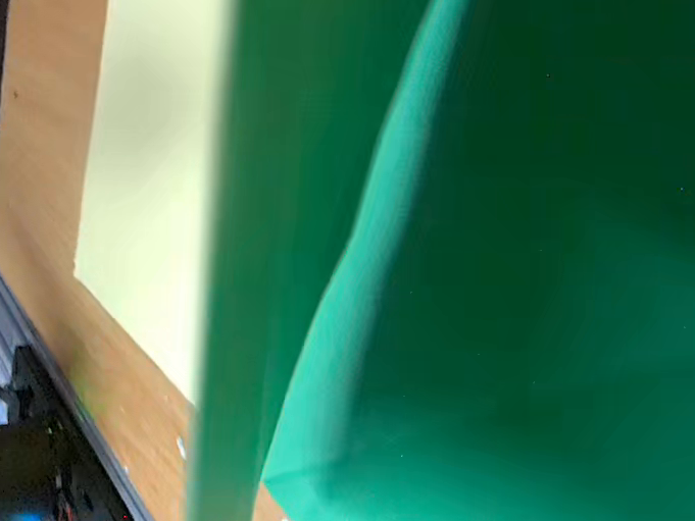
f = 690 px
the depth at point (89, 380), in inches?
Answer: 16.2 in
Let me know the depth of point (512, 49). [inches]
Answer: 8.1 in
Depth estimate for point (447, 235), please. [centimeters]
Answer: 22.1 cm
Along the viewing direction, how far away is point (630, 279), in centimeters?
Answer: 18.6 cm
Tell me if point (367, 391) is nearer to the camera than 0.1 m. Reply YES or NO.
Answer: NO
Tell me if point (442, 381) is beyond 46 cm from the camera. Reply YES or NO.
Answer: NO
